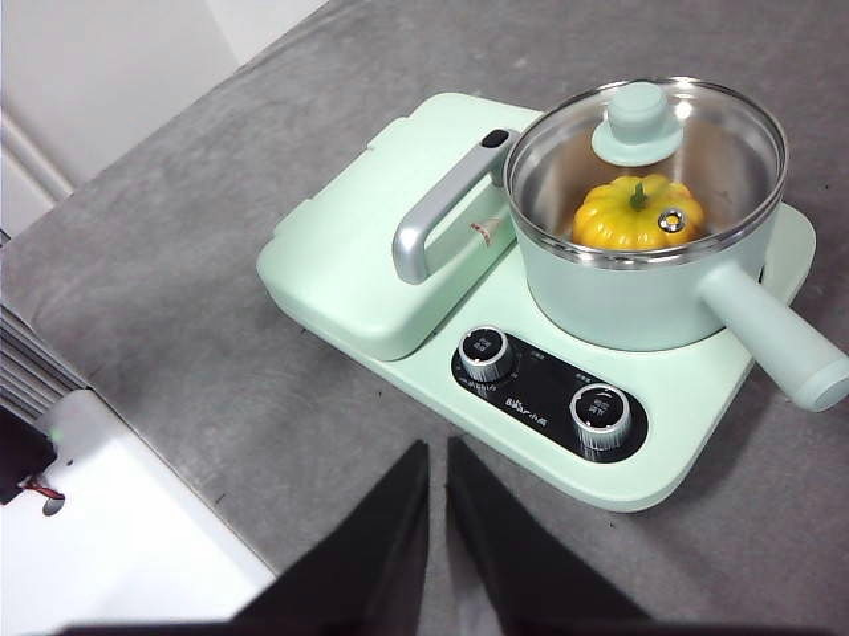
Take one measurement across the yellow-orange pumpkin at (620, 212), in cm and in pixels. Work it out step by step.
Actual size ≈ 7.8 cm
Edge pixels: (575, 212), (703, 212)
Size in pixels = 703 - 575 = 128 px
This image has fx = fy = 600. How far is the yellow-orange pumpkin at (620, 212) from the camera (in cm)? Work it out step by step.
Distance from the camera = focal length · actual size / size in pixels = 600 · 7.8 / 128 = 36.6 cm
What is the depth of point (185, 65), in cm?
141.6
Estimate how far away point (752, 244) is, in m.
0.320
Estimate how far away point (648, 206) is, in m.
0.381
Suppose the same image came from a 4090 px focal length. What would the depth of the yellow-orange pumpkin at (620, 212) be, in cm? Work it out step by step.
Distance from the camera = focal length · actual size / size in pixels = 4090 · 7.8 / 128 = 249.2 cm
